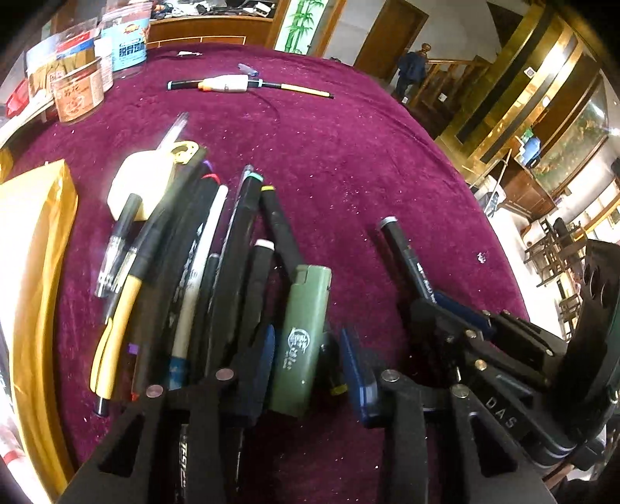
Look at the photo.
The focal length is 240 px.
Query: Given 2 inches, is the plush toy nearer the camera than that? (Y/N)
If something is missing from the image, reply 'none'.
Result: none
Query: Looking at this photo, what's the depth of pixel 485,182?
Result: Approximately 68.1 inches
